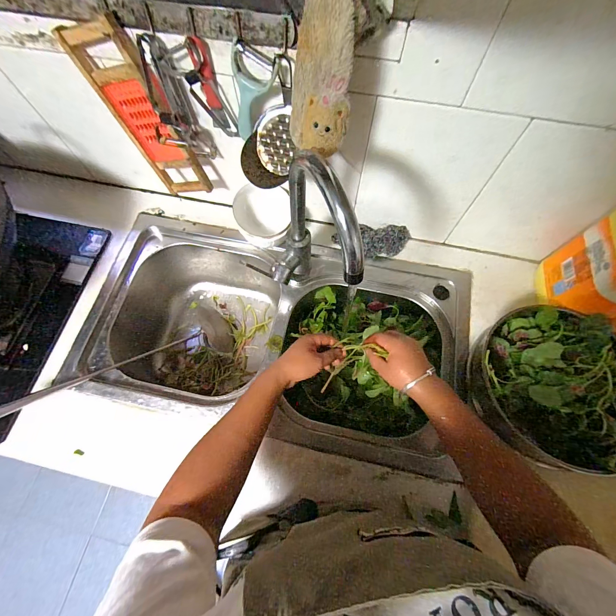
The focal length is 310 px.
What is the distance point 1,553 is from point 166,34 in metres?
1.670

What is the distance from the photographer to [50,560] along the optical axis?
107.2 cm

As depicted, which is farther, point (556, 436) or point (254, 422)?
point (556, 436)

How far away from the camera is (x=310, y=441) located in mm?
519

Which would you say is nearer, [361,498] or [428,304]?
[361,498]

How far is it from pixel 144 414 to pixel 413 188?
618 millimetres

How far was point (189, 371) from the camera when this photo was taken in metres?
0.746

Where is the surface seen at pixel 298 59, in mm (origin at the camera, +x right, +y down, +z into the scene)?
(-11, -288, 355)

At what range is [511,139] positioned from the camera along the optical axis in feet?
1.375

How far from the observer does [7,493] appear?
116.4cm

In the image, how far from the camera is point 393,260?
633mm

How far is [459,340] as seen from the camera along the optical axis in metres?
0.574

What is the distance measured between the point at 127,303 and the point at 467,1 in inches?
27.25

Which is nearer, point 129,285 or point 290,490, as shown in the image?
point 290,490

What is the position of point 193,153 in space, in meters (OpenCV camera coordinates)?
(-0.196, -0.264, 0.522)

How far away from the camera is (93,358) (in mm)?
583

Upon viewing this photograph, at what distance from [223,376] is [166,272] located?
27.6 centimetres

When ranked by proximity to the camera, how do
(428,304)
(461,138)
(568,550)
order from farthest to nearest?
(428,304), (461,138), (568,550)

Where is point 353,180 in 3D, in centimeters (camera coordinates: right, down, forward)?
(7.8, -22.1, 53.1)

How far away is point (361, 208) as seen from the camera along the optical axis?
23.88 inches

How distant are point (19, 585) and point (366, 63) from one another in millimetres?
1759

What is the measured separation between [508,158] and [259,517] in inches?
25.47

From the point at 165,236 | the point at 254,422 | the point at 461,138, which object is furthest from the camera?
the point at 165,236
